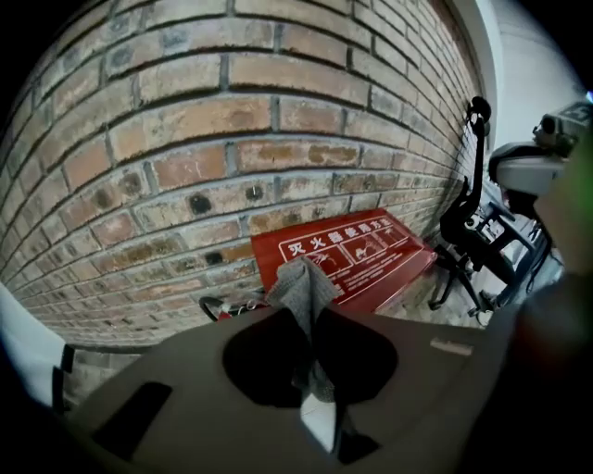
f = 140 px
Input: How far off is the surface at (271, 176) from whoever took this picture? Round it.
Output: It's about 21 centimeters away.
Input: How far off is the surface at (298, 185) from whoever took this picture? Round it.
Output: It's about 24 centimeters away.
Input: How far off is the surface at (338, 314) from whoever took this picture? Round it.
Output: It's about 7 centimeters away.
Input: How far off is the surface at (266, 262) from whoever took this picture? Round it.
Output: It's about 20 centimeters away.
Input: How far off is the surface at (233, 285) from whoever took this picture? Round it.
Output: It's about 33 centimeters away.
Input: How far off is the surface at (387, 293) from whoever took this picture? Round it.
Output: It's about 18 centimeters away.
